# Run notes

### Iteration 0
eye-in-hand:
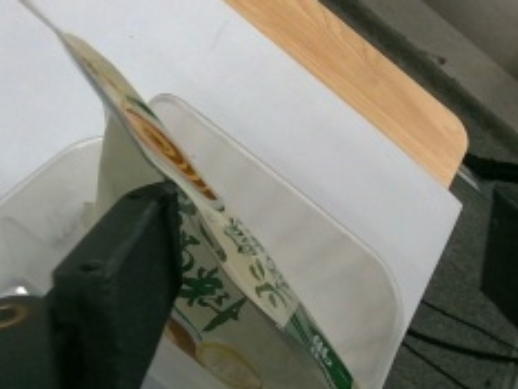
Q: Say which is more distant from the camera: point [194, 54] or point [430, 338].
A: Point [430, 338].

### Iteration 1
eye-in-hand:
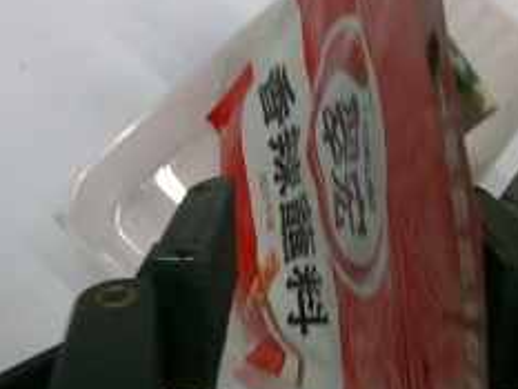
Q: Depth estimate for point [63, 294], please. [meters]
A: Approximately 0.266 m.
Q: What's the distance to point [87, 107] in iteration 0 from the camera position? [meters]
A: Approximately 0.267 m.
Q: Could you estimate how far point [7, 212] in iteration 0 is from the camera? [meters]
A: Approximately 0.188 m.
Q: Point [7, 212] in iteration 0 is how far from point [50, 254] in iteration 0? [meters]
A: Approximately 0.036 m.
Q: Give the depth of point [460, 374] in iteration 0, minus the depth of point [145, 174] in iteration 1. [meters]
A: 0.716 m.
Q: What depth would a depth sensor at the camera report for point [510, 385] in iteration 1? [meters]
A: Approximately 0.073 m.
